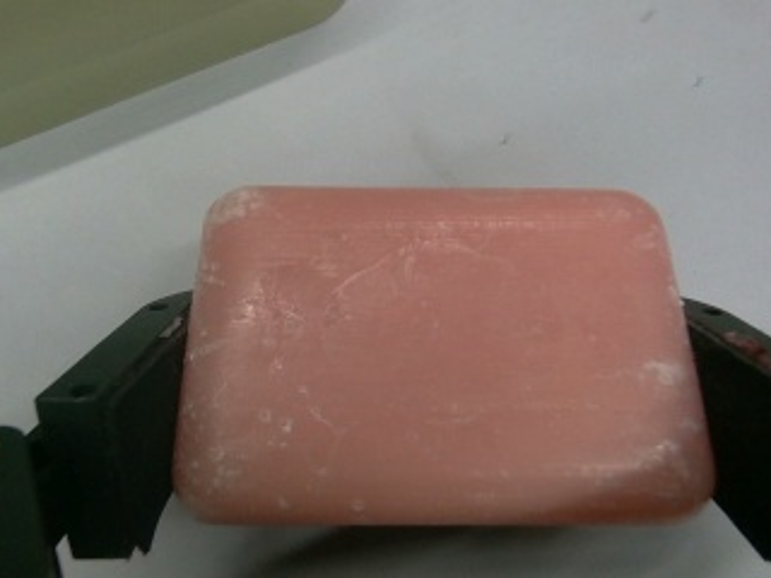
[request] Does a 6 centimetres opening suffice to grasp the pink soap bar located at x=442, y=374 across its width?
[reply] Yes
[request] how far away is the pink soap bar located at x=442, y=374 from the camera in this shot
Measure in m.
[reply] 0.069 metres
